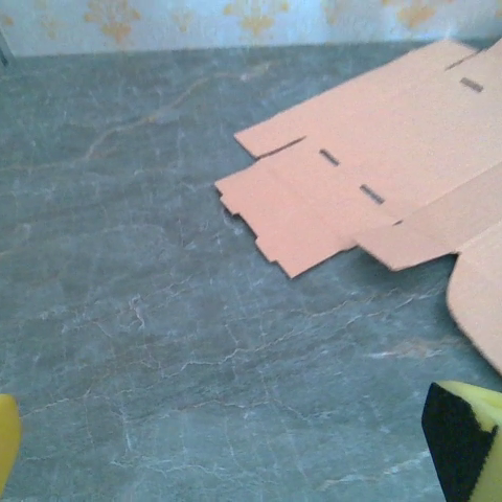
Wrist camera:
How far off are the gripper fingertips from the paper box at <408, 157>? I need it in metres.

The gap is 0.266 metres.

